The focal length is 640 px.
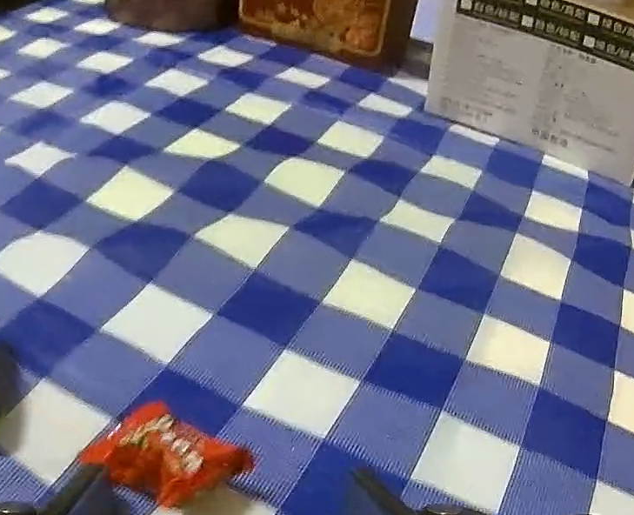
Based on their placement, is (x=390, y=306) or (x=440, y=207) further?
(x=440, y=207)

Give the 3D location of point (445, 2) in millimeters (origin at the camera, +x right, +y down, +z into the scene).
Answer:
(74, -141, 336)

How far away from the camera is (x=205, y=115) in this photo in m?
0.325

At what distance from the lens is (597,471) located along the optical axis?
178mm

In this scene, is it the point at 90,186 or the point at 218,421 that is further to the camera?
the point at 90,186

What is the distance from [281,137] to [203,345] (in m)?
0.147

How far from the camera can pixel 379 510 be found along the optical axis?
10.8 centimetres

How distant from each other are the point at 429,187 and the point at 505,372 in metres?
0.113

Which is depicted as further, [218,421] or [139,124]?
[139,124]

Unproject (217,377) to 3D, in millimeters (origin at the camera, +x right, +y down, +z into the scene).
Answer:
(-29, 35, 189)

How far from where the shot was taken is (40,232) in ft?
0.757

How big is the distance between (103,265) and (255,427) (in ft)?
0.282

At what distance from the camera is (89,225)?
238 mm

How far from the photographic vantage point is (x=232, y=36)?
42.4 cm

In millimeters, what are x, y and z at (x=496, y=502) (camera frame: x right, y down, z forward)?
(51, 65, 166)

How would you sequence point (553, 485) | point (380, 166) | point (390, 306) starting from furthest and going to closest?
1. point (380, 166)
2. point (390, 306)
3. point (553, 485)

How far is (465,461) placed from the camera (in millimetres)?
176

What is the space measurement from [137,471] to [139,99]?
236mm

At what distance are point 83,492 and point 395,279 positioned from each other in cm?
15.4

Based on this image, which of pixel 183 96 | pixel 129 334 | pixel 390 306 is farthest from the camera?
pixel 183 96

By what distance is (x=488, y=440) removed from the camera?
183 millimetres

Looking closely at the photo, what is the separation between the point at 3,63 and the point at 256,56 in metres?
0.159

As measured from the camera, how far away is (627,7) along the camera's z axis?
288 millimetres
